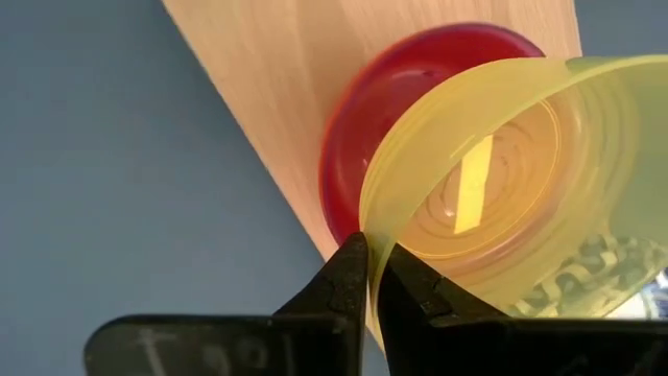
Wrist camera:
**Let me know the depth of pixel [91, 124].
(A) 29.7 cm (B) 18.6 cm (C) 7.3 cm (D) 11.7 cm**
(B)

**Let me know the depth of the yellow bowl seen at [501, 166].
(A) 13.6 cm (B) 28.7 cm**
(A)

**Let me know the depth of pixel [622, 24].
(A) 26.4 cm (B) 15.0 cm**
(A)

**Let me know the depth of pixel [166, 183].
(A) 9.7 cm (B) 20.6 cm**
(B)

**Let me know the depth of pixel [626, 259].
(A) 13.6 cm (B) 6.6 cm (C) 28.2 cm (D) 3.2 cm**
(A)

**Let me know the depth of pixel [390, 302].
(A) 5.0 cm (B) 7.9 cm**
(B)

